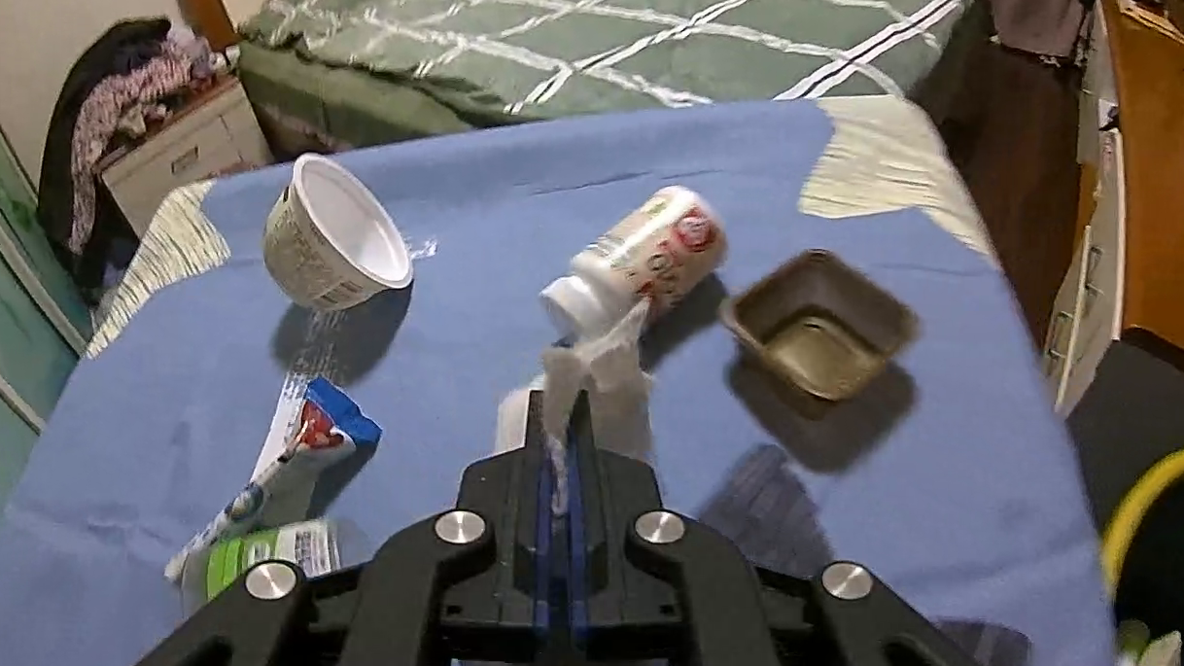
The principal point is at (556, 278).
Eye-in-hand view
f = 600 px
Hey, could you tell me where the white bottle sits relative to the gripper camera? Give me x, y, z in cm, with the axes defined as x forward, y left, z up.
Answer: (26.4, -4.7, 0.5)
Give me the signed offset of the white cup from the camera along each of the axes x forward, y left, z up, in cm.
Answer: (28.4, 11.5, 0.8)
